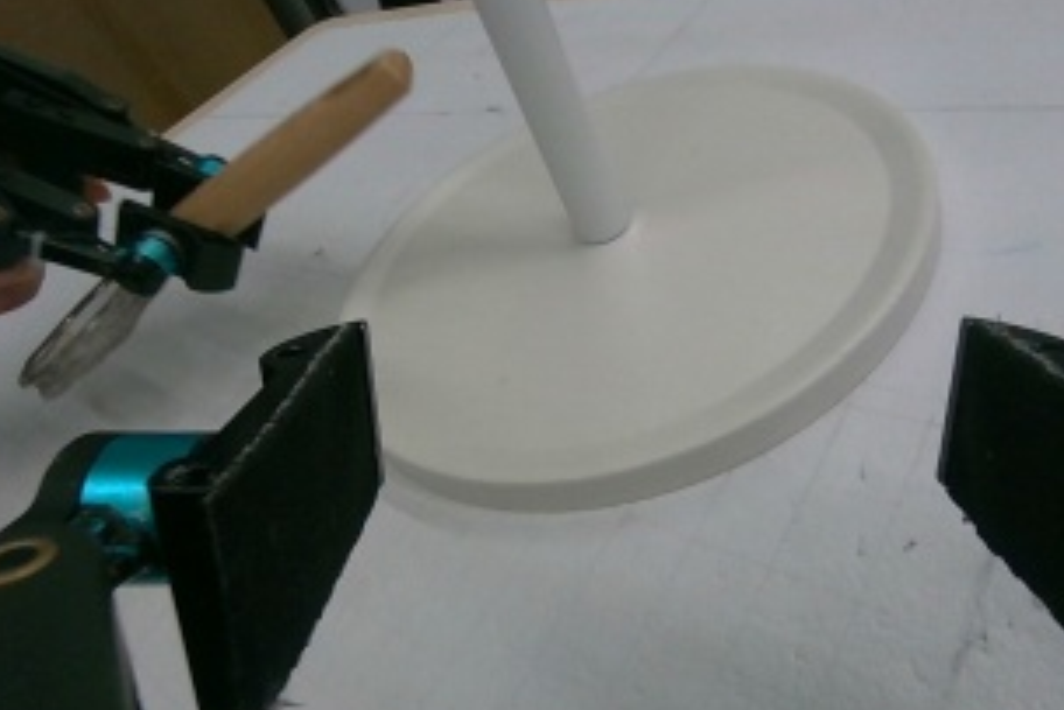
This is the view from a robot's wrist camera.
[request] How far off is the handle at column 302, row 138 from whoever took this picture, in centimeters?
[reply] It's about 23.2 cm away.
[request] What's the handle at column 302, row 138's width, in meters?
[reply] About 0.017 m, judging by the image.
